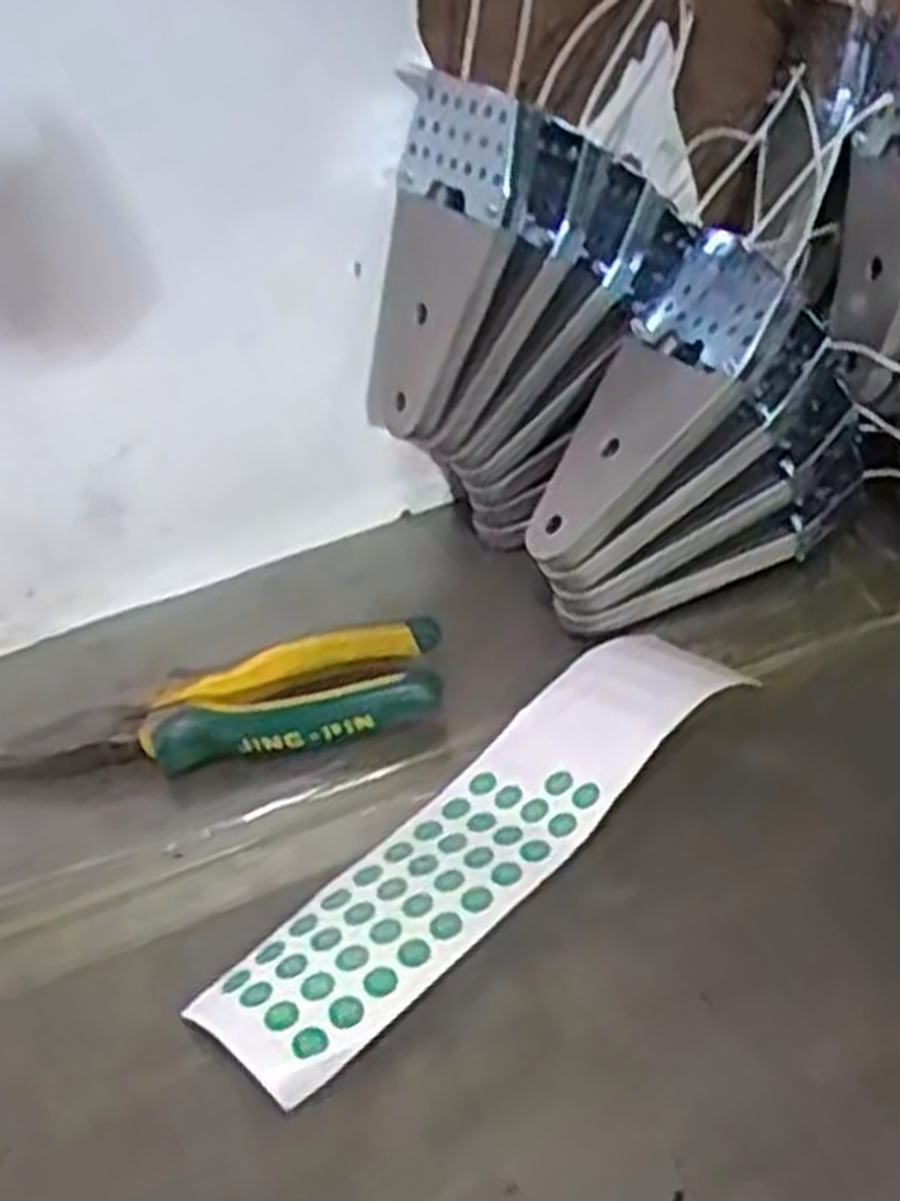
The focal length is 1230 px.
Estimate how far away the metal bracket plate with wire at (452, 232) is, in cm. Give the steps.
Endpoints: (471, 82), (422, 440)
Actual size ≈ 14.2 cm
Apparent size = √((471 - 422)² + (440 - 82)²) = 361 px
Depth = focal length · actual size / apparent size = 1230 · 14.2 / 361 = 48.4 cm
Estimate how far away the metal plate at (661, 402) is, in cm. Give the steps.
Endpoints: (765, 257), (539, 565)
Actual size ≈ 14.7 cm
Apparent size = √((765 - 539)² + (565 - 257)²) = 382 px
Depth = focal length · actual size / apparent size = 1230 · 14.7 / 382 = 47.3 cm
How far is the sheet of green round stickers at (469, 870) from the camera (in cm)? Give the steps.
Endpoints: (237, 1062), (697, 653)
Actual size ≈ 20.5 cm
Apparent size = √((697 - 237)² + (1062 - 653)²) = 616 px
Depth = focal length · actual size / apparent size = 1230 · 20.5 / 616 = 40.9 cm
